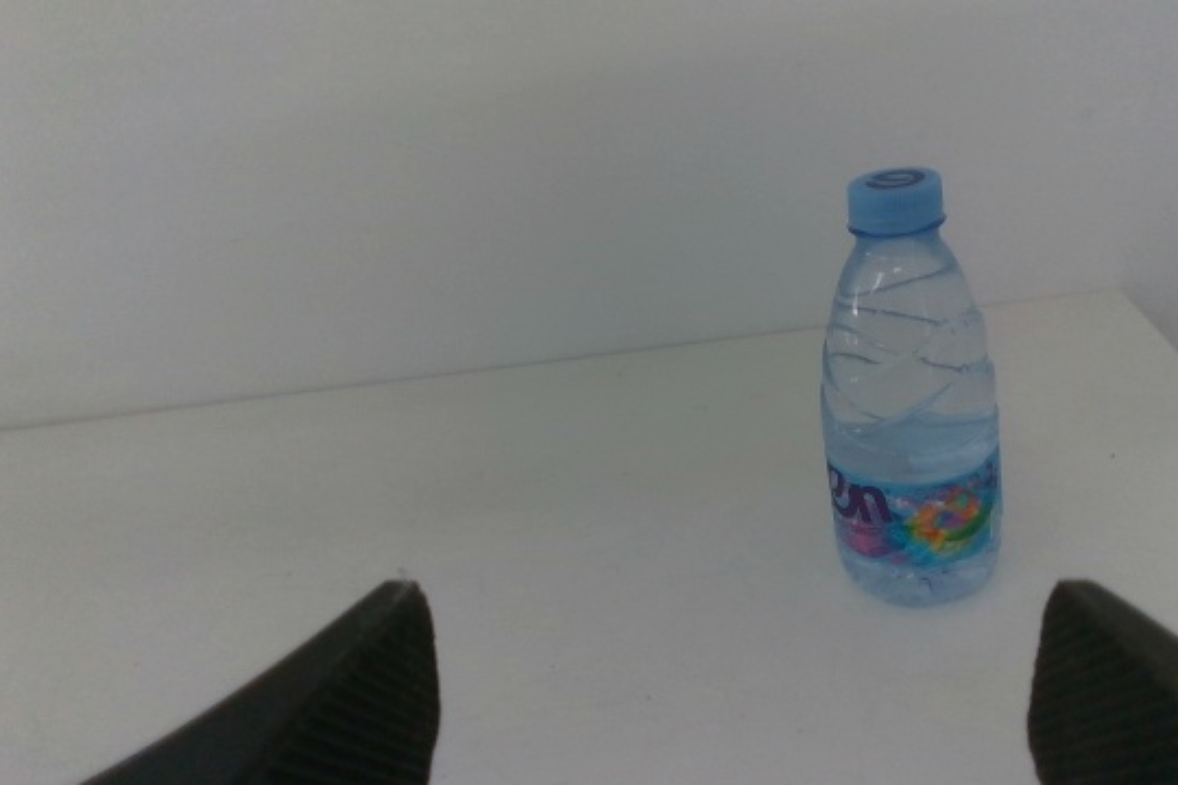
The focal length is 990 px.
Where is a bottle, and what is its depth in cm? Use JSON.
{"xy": [908, 367], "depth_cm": 32.8}
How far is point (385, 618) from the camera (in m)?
0.103
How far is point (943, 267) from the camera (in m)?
0.324
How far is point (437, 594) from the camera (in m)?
0.432
